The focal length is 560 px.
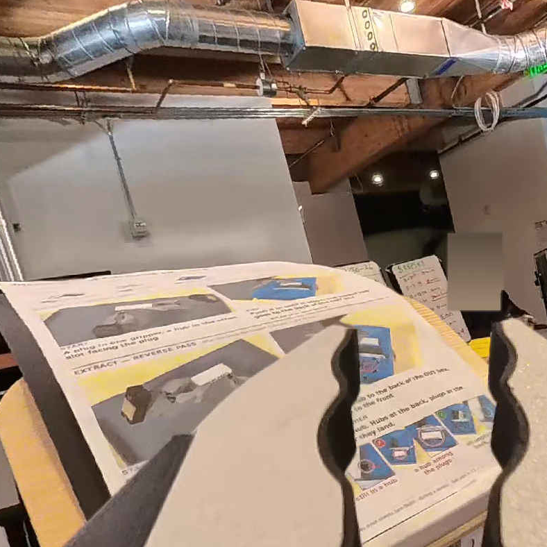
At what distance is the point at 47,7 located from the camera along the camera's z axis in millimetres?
4104

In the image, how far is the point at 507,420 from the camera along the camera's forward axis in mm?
87

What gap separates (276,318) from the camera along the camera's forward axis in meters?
0.469

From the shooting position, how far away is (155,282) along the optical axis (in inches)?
22.70

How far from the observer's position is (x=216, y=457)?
0.089 m

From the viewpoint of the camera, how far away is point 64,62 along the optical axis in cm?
352.9

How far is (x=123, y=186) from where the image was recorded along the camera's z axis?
477.0 cm

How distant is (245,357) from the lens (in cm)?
42.3

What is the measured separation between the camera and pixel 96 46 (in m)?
3.432
